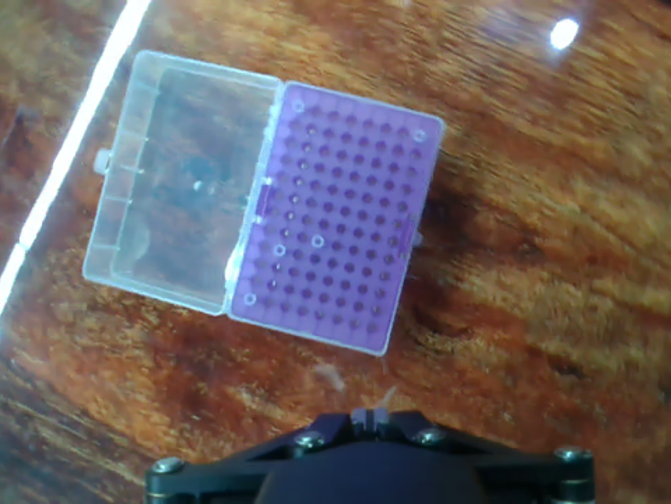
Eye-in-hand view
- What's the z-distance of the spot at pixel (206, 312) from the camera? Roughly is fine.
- 15 inches
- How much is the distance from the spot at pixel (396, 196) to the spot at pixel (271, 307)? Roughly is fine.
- 3 inches
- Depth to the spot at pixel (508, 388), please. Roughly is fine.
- 14 inches
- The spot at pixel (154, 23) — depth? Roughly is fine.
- 15 inches
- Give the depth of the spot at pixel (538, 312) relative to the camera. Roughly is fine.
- 14 inches
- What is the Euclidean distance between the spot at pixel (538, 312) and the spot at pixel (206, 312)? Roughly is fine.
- 7 inches
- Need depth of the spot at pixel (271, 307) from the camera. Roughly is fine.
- 13 inches
